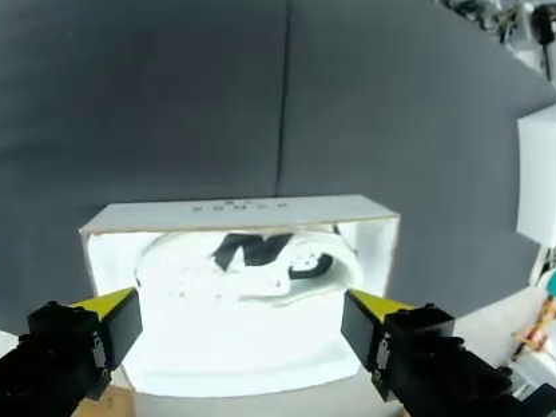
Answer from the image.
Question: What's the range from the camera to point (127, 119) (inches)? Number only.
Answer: 13

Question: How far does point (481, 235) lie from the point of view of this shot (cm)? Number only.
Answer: 53

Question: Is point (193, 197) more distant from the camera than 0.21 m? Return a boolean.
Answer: True

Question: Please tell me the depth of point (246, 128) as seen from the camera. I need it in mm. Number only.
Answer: 360

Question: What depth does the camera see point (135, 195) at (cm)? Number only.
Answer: 35

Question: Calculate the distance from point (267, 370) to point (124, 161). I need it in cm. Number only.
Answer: 35

